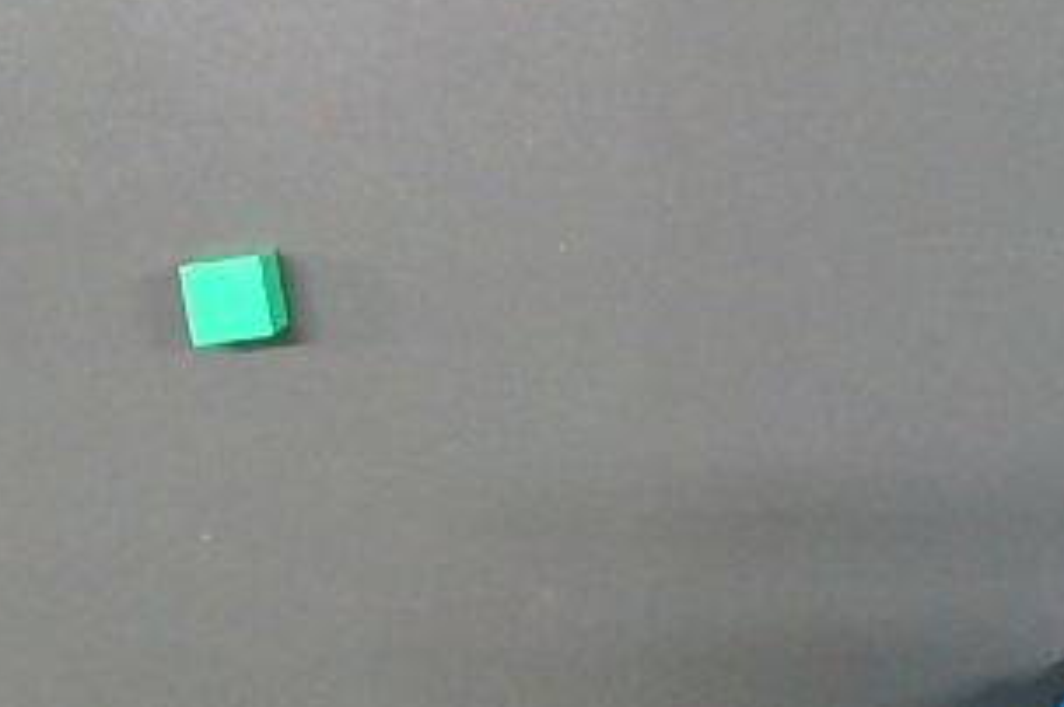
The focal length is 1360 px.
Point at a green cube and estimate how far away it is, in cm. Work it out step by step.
Position in the image: (236, 295)
Edge pixels: (188, 307), (285, 292)
Size in the image = sqrt((285 - 188)**2 + (307 - 292)**2) = 98 px
Actual size ~ 4.1 cm
Distance = focal length * actual size / size in the image = 1360 * 4.1 / 98 = 56.9 cm
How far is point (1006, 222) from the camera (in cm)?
59.2
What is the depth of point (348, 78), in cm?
58.9
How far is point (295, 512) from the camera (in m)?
0.626
